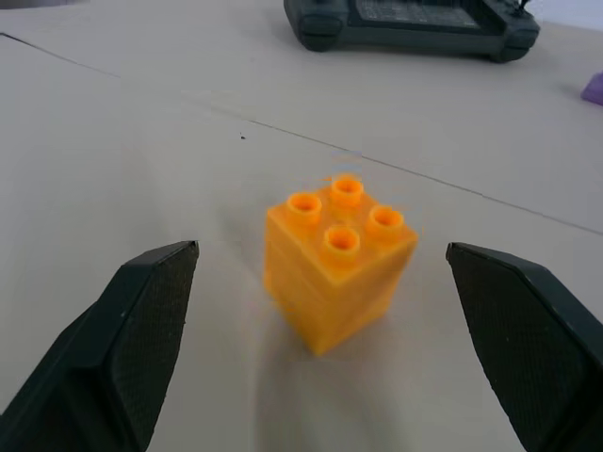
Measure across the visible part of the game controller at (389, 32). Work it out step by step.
Actual span ≈ 20.8 cm
Edge pixels: (293, 32), (539, 32)
Span in the image = 539 − 293 = 246 px
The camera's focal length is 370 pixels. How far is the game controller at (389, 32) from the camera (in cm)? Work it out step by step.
Depth = focal length × actual span ÷ span in the image = 370 × 20.8 ÷ 246 = 31.3 cm
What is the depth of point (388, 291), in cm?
12.0
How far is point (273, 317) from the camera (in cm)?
12.5
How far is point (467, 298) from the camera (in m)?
0.092
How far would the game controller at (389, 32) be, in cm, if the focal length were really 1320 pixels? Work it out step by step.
Depth = focal length × actual span ÷ span in the image = 1320 × 20.8 ÷ 246 = 111.6 cm
